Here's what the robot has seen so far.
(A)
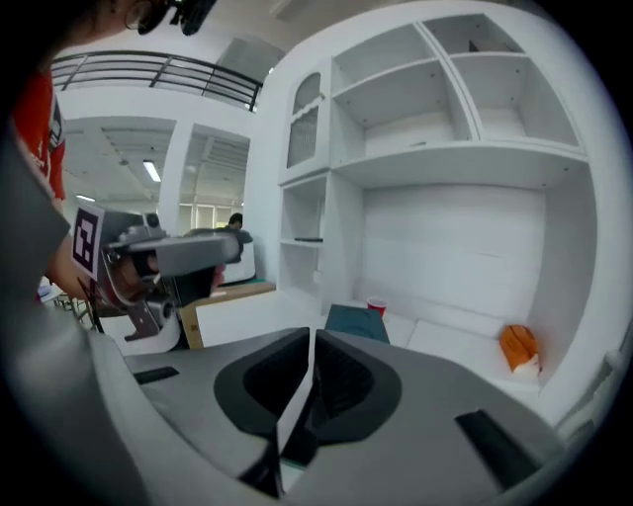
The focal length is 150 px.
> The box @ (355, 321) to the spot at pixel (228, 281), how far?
108.4 centimetres
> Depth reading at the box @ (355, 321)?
35.0 centimetres
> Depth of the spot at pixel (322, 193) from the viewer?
63.5 centimetres
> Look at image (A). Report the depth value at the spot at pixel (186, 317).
58.3 centimetres
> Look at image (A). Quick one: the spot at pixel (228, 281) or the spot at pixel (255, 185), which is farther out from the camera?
the spot at pixel (255, 185)
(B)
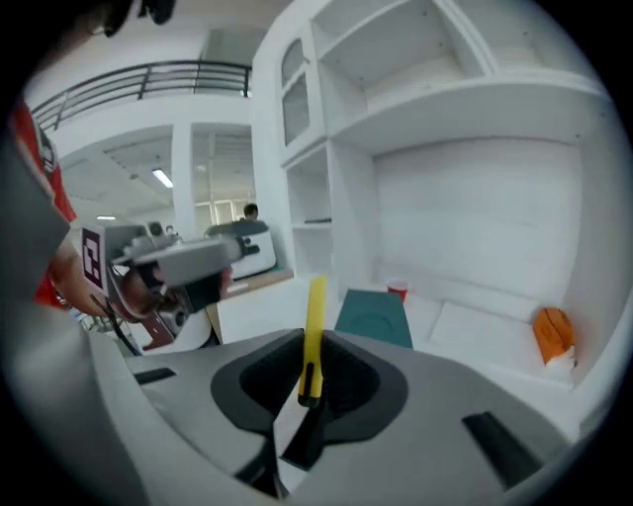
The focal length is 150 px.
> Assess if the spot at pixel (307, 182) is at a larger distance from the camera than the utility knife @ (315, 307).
yes
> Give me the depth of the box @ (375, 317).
28.8 centimetres
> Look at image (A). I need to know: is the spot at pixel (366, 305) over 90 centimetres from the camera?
no
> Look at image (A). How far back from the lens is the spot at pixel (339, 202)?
48.2 centimetres
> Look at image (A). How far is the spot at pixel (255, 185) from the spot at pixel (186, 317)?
133.5 centimetres
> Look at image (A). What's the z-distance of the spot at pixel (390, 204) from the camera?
52.2 centimetres
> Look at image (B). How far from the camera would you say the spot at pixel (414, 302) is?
39.7 centimetres
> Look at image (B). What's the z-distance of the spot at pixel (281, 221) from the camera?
127.7 centimetres
